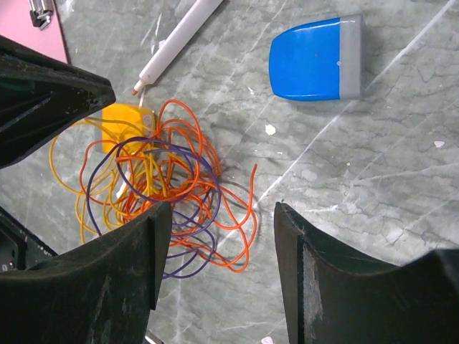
**Question:** A puck slides from the pink clipboard located at (20, 32) horizontally toward the right border of the image. Will it go over the image's central vertical line?
**Answer:** yes

**Question:** Suppose the white marker located at (198, 14) was accidentally set down in the blue eraser located at (316, 50)'s spot. To return it, should it go right or left in this view?
**Answer:** left

**Question:** If the white marker located at (198, 14) and the blue eraser located at (316, 50) traded places in a tray, with the white marker located at (198, 14) moving to where the blue eraser located at (316, 50) is, which way in the image would the white marker located at (198, 14) move, left or right?
**Answer:** right

